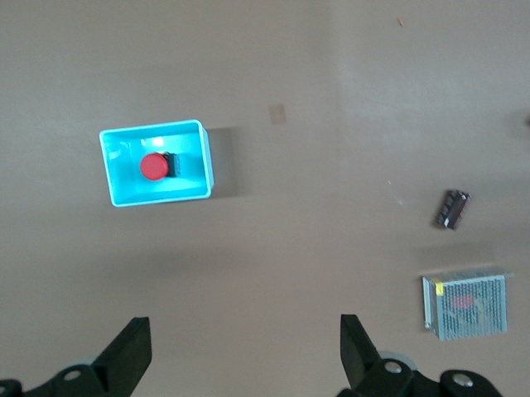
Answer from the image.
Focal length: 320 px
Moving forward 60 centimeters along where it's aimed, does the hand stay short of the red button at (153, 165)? No.
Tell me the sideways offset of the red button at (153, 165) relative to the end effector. 149 millimeters to the left.
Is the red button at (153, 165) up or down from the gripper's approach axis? Up.
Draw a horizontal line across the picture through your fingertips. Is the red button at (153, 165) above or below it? Above.
